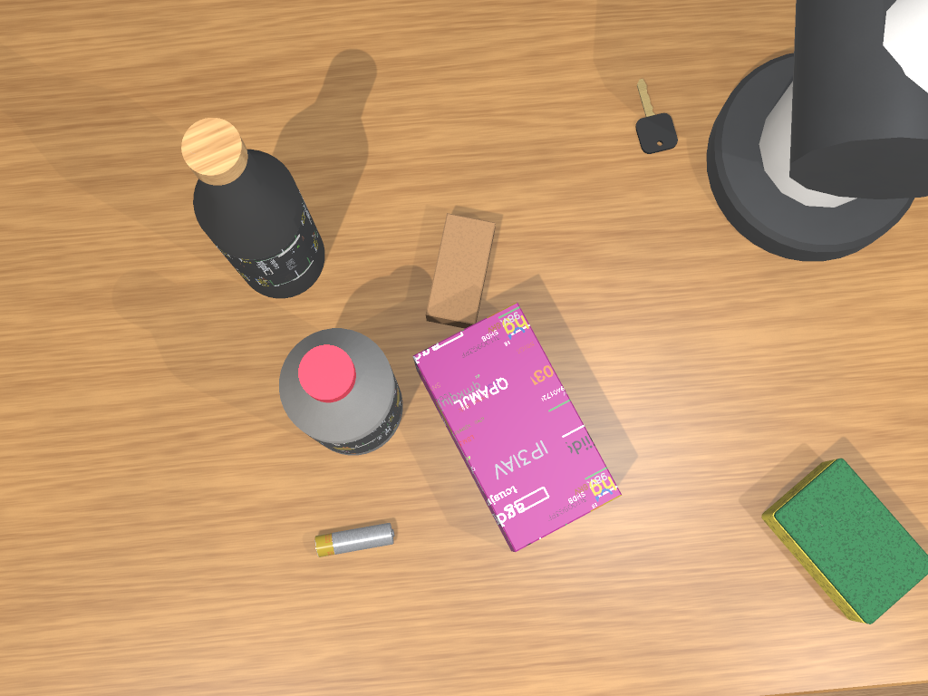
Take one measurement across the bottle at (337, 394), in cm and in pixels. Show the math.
Actual size ≈ 6.4 cm
Endpoints: (290, 418), (391, 368)
Size in pixels = √((391 - 290)² + (418 - 368)²) = 113 px
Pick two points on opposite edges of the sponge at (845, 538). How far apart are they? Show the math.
Actual size ≈ 9.3 cm
Endpoints: (798, 483), (898, 599)
Size in pixels = √((898 - 798)² + (599 - 483)²) = 153 px
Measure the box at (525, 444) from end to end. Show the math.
Actual size ≈ 13.5 cm
Endpoints: (464, 330), (567, 524)
Size in pixels = √((567 - 464)² + (524 - 330)²) = 220 px
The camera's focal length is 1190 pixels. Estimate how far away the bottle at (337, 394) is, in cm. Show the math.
Depth = focal length × actual size / size in pixels = 1190 × 6.4 / 113 = 67.4 cm
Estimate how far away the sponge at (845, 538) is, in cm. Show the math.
Depth = focal length × actual size / size in pixels = 1190 × 9.3 / 153 = 72.3 cm
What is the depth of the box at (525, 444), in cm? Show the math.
Depth = focal length × actual size / size in pixels = 1190 × 13.5 / 220 = 73.0 cm
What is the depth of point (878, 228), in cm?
78.9
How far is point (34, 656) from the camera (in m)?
0.779
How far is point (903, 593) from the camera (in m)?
0.747
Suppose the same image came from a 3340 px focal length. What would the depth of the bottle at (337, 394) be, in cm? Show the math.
Depth = focal length × actual size / size in pixels = 3340 × 6.4 / 113 = 189.2 cm
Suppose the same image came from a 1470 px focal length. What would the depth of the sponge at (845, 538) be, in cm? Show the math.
Depth = focal length × actual size / size in pixels = 1470 × 9.3 / 153 = 89.4 cm
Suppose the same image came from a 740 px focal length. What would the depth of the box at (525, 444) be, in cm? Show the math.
Depth = focal length × actual size / size in pixels = 740 × 13.5 / 220 = 45.4 cm
